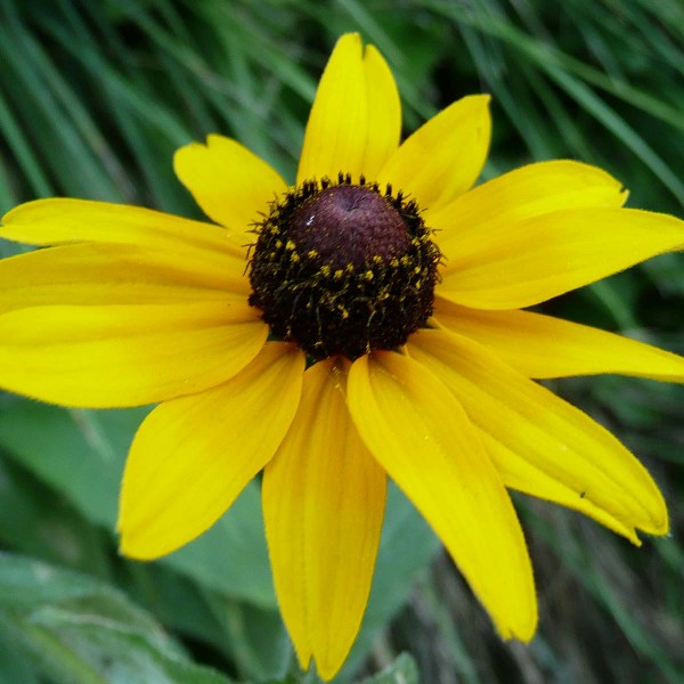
What is the direct line distance between the dark brown disc floret at pixel (344, 268) and the yellow petal at pixel (324, 521)?
(A) 8.1 cm
(B) 15.0 cm
(C) 2.3 cm
(D) 4.3 cm
Answer: C
Calculate the distance from pixel (226, 307) to pixel (149, 537).
(A) 2.8 cm
(B) 9.0 cm
(C) 5.0 cm
Answer: A
what's the real distance pixel (368, 353) to pixel (42, 357)
(A) 1.4 cm
(B) 2.9 cm
Answer: B
Checking: how far is the yellow petal at pixel (324, 521) from my camera right now?
(A) 18.3 cm
(B) 7.9 cm
(C) 5.2 cm
(D) 12.0 cm
Answer: D
Could you estimate how far the dark brown disc floret is from the camera?
(A) 12.8 cm
(B) 9.0 cm
Answer: A
Camera-to-pixel (368, 353) range?
(A) 6.8 cm
(B) 13.0 cm
Answer: B
